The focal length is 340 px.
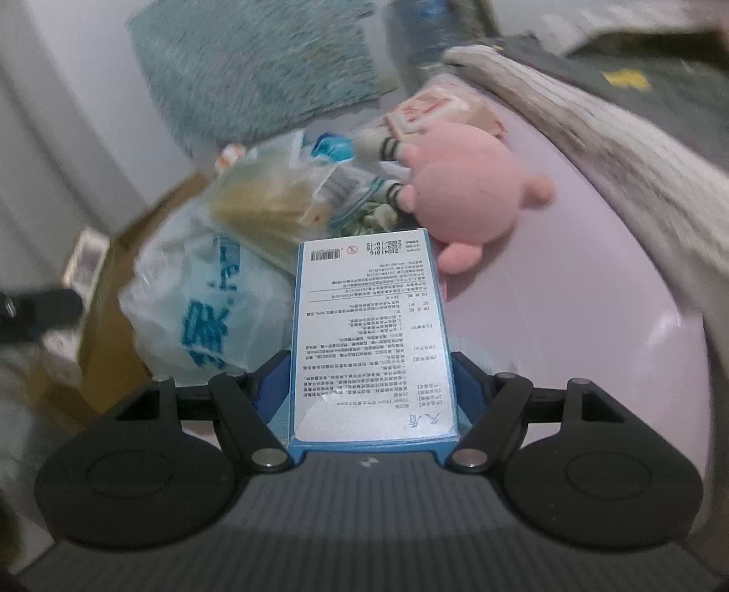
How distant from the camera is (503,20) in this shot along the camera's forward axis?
1.249 meters

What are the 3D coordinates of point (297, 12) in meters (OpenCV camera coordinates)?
(-0.379, -1.473, 1.365)

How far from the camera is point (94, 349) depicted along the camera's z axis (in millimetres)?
256

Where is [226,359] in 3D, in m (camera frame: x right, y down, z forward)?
(-0.092, 0.048, 0.207)

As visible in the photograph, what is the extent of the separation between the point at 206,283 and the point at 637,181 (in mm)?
321

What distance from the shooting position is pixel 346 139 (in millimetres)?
288

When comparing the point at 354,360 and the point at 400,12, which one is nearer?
the point at 354,360

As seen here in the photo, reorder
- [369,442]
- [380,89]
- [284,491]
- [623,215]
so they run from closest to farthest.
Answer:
[284,491] → [369,442] → [623,215] → [380,89]

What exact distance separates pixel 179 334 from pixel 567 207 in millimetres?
296

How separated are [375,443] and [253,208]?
0.619 ft

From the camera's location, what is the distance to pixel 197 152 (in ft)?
6.107

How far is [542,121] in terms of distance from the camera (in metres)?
0.301

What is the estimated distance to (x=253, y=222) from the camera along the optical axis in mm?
235

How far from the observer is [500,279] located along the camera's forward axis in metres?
0.223

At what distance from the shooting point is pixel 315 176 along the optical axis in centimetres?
22.3

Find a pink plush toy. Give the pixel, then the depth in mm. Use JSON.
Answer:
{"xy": [460, 196], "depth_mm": 212}

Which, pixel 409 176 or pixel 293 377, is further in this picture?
pixel 409 176

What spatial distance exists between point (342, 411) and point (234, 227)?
18.6cm
